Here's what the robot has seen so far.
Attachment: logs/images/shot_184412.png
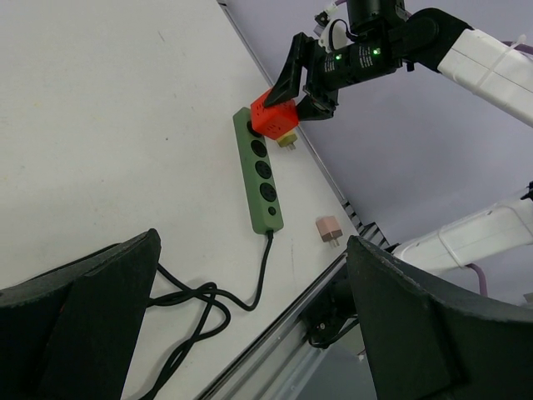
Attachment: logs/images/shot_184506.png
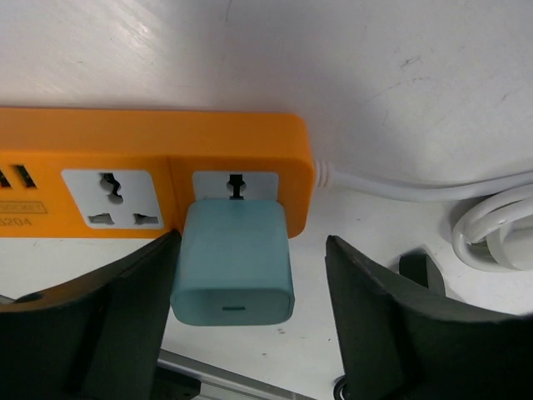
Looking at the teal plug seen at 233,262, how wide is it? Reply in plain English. The breadth of the teal plug seen at 233,262 is about 3.8 cm.
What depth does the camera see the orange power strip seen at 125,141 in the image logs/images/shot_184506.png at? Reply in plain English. The orange power strip seen at 125,141 in the image logs/images/shot_184506.png sits 11.9 cm from the camera.
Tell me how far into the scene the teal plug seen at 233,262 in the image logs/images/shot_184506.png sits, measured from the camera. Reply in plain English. Along the camera's viewing axis, the teal plug seen at 233,262 in the image logs/images/shot_184506.png is 11.0 cm out.
